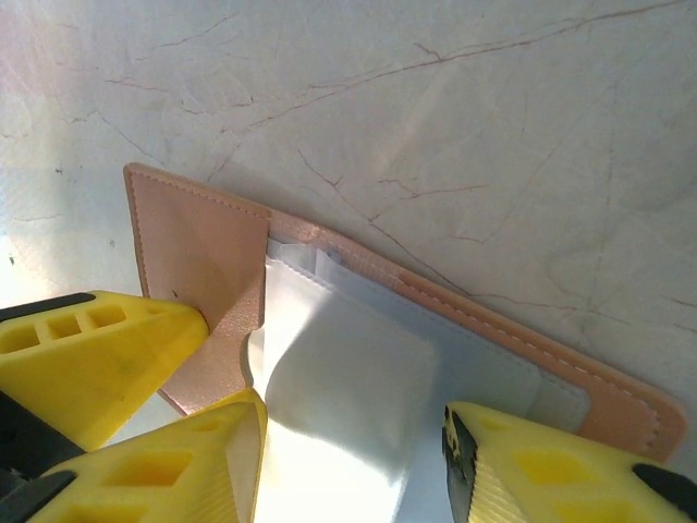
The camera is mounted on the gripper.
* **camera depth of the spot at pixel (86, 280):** 22.7 centimeters
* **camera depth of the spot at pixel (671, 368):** 7.4 centimeters
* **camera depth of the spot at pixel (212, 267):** 14.8 centimeters
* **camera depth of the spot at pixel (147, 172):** 16.7 centimeters
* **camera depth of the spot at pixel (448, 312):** 9.8 centimeters
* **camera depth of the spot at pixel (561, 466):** 7.0 centimeters
